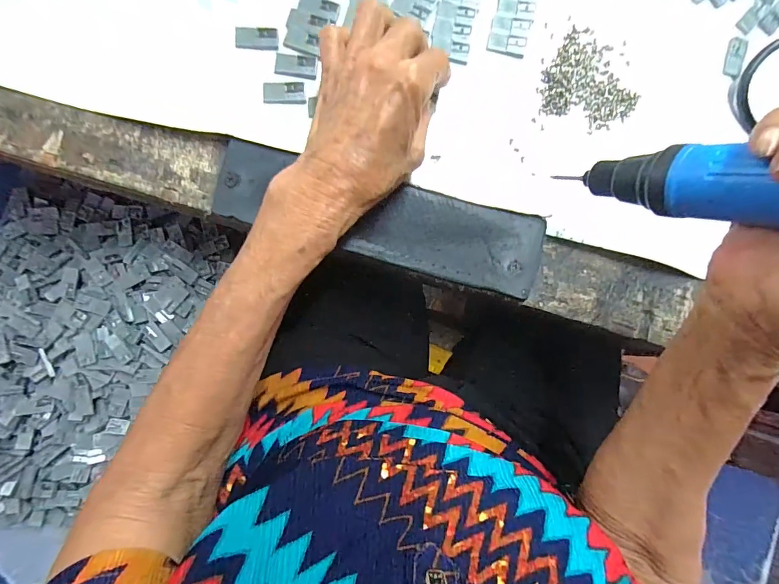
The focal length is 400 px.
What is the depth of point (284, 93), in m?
0.26
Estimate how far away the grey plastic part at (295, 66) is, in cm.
26.9
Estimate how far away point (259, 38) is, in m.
0.27
